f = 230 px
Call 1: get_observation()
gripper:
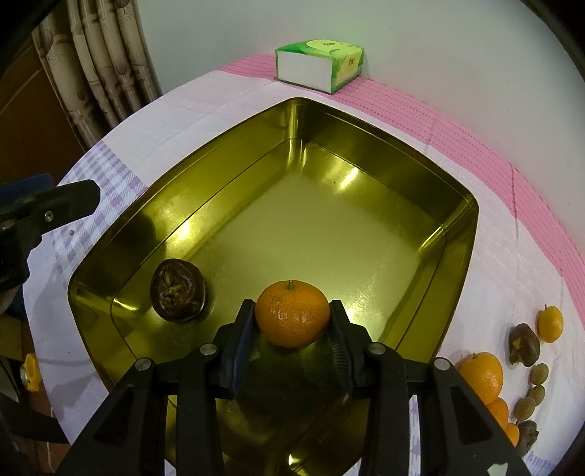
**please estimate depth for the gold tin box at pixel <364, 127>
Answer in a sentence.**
Its depth is about 0.150 meters.

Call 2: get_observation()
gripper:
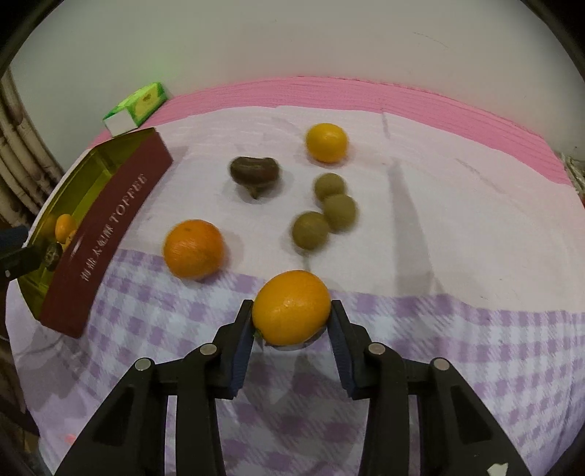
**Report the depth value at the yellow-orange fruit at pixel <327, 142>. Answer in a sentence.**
That's 0.172 meters.

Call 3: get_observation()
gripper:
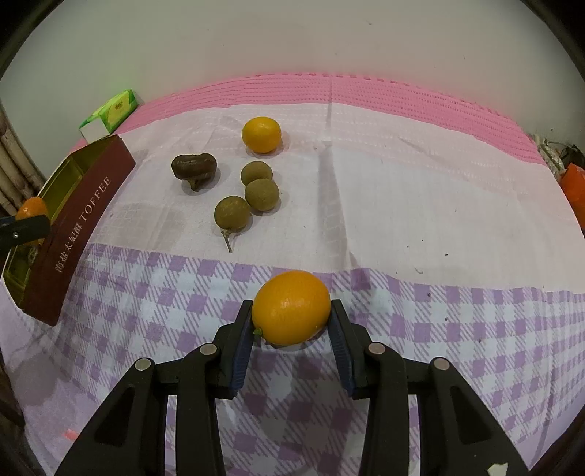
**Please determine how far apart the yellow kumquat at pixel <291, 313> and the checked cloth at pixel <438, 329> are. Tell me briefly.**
Approximately 0.098 meters.

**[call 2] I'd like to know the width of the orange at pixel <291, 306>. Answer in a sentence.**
That'd be about 0.038 meters.

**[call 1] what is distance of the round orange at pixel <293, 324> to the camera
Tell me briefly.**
Looks like 0.097 meters.

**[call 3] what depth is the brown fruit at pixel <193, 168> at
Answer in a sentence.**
The brown fruit at pixel <193, 168> sits about 0.166 meters away.

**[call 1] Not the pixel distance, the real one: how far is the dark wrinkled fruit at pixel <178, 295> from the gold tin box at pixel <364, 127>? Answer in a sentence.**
I'd say 0.174 meters.

